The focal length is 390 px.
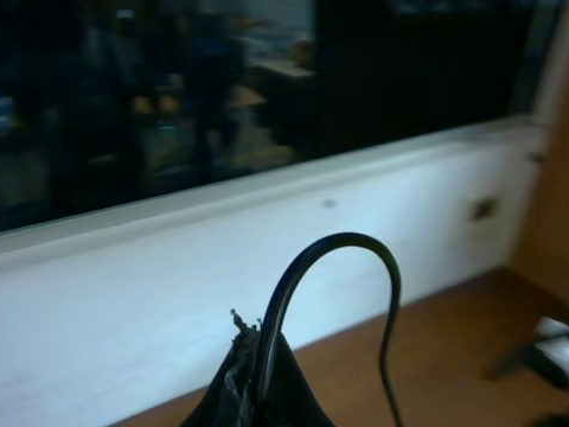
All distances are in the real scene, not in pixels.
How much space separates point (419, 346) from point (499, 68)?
593mm

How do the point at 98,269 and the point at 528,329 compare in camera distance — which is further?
the point at 528,329

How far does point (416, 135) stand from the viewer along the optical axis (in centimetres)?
76.6

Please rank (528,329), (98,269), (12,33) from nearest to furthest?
(12,33) → (98,269) → (528,329)

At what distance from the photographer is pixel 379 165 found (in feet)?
2.255

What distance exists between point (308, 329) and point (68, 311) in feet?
1.511

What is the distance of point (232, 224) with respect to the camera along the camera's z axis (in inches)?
23.37

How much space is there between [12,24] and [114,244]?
28.1cm

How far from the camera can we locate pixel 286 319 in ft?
2.485

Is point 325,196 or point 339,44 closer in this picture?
point 339,44

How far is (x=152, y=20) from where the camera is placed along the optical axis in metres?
0.465

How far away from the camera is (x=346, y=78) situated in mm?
632

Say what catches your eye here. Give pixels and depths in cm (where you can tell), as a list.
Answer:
- black cable strand (345,241)
- white ledge (126,298): 56.4 cm

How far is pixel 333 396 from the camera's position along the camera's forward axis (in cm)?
71.7

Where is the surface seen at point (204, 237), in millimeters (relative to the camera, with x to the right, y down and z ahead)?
(-122, 37, 581)

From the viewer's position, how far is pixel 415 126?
752 millimetres

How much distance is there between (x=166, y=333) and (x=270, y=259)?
0.214 meters

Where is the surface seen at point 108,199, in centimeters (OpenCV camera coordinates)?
(-25.2, -1.9, 53.8)
